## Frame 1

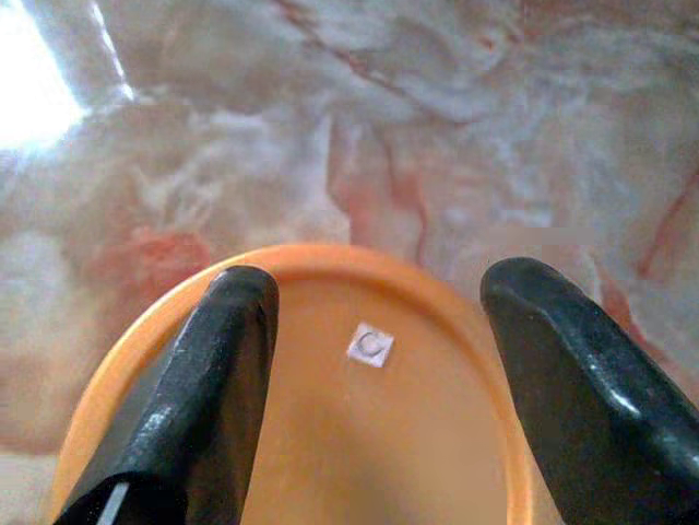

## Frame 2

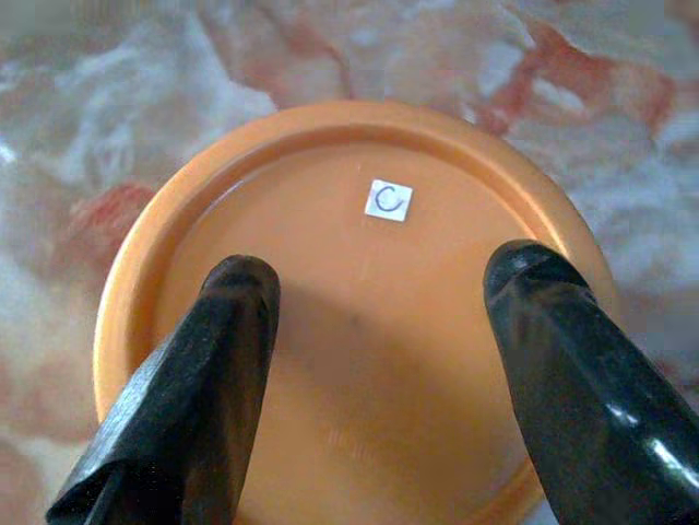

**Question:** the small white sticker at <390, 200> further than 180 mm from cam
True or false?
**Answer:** False.

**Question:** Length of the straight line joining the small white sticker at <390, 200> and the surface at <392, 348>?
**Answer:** Around 41 mm.

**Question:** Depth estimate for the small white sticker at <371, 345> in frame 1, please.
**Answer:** Around 139 mm.

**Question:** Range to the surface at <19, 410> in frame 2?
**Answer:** Around 154 mm.

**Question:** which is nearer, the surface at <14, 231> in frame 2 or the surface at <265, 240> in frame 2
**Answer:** The surface at <265, 240> in frame 2.

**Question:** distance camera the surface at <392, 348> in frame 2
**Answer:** Around 111 mm.

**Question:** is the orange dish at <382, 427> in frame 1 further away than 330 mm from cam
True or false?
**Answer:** False.

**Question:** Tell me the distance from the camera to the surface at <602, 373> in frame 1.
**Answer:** Around 62 mm.

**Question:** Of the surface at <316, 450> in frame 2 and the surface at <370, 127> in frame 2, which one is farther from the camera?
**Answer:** The surface at <370, 127> in frame 2.

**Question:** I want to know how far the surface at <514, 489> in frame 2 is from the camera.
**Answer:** Around 97 mm.

